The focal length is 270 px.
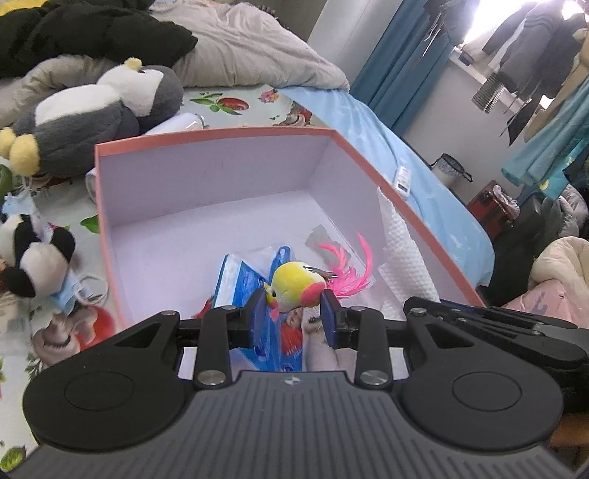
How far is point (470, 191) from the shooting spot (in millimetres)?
1909

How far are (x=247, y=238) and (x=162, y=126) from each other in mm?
207

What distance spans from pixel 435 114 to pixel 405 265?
2311mm

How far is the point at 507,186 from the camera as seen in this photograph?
1.654 metres

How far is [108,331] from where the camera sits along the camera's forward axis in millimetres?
213

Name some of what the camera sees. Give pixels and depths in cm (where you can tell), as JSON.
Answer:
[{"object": "large grey-and-white plush penguin", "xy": [96, 114], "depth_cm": 25.7}, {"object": "small black-and-white plush panda", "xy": [33, 265]}]

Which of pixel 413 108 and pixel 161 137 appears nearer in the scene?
pixel 161 137

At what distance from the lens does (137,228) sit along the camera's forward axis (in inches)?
11.56

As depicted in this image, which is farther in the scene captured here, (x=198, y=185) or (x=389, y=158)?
(x=389, y=158)

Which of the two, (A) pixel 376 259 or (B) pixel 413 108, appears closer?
(A) pixel 376 259

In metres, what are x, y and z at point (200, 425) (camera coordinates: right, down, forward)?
(-0.019, 0.039, 0.043)

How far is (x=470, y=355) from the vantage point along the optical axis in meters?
0.060

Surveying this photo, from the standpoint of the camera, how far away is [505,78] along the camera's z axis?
0.664 m

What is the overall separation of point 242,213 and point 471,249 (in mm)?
528

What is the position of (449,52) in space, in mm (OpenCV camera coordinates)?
(1195, -1377, 1538)

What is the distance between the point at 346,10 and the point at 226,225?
77.87 inches

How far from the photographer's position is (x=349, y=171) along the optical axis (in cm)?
36.9

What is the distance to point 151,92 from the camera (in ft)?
1.090
